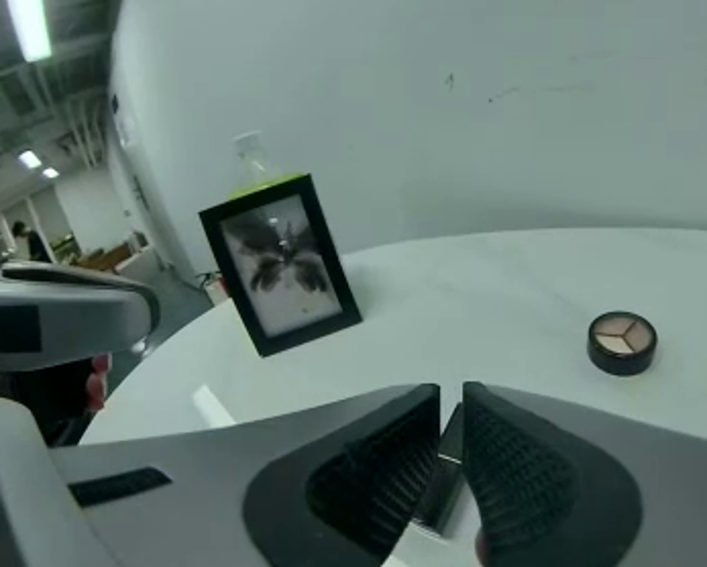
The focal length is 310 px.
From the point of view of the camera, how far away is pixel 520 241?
35.2cm

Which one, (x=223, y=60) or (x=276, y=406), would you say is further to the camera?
(x=223, y=60)

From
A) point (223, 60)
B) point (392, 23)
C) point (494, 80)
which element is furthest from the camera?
point (223, 60)

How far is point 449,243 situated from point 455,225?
9.6cm

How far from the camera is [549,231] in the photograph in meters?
0.35

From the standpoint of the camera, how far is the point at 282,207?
0.988 feet

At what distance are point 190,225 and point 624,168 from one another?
220.6 cm

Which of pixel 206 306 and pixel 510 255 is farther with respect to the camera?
pixel 206 306

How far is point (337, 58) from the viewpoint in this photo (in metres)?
0.49

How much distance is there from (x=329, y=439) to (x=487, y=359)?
0.19 m

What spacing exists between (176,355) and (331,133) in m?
0.48

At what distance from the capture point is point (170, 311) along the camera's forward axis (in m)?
3.11

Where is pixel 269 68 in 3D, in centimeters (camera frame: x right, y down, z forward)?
(-22.6, -49.2, 64.7)

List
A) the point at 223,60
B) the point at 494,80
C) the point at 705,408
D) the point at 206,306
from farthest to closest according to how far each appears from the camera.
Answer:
the point at 206,306, the point at 223,60, the point at 494,80, the point at 705,408

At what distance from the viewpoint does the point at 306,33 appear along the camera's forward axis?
0.51 m

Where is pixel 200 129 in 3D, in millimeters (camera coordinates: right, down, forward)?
(-631, -571, 1134)

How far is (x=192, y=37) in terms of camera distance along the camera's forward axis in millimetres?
880

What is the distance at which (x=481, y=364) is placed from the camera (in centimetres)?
22.7

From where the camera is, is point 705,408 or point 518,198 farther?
point 518,198

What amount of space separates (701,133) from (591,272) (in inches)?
8.33

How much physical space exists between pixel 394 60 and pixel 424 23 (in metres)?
0.08

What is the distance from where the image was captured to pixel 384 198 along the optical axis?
588 mm

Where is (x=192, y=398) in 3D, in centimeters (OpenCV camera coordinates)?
(-16.9, 11.9, 32.0)
